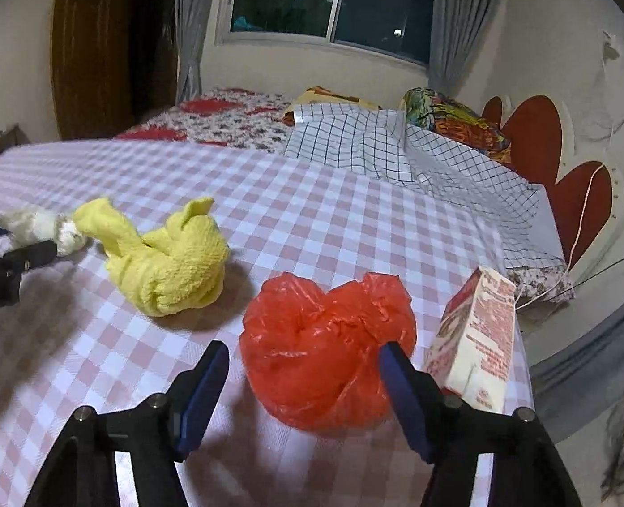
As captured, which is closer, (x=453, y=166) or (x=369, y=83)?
(x=453, y=166)

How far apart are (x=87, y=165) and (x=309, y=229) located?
1.074ft

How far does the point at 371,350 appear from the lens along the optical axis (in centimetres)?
10.2

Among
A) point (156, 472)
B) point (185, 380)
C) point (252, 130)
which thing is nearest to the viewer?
point (156, 472)

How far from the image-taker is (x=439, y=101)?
125.0cm

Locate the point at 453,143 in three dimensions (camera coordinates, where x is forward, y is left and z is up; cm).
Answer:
(112.2, -68.4, 54.4)

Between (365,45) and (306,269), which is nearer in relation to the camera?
(306,269)

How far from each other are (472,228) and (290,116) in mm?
1072

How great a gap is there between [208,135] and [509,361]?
1.126m

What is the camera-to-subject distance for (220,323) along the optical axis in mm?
150

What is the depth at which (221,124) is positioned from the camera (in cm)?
107.0

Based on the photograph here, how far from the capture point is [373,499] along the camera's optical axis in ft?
0.293

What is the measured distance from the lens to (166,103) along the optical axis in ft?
6.915

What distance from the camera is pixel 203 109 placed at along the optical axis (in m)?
1.232

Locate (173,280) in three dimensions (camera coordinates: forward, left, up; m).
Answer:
(0.120, 0.067, -0.012)

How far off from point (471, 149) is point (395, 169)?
22.10 inches

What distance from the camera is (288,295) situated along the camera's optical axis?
111 mm

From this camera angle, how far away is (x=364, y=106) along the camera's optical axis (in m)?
1.224

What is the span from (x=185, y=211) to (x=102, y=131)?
97.61 inches

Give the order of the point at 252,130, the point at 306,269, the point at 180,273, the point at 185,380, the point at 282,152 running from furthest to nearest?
the point at 252,130, the point at 282,152, the point at 306,269, the point at 180,273, the point at 185,380

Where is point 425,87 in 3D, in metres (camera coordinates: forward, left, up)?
(1.628, -0.848, 1.251)

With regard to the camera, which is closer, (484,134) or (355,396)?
(355,396)

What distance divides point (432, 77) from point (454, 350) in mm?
2093
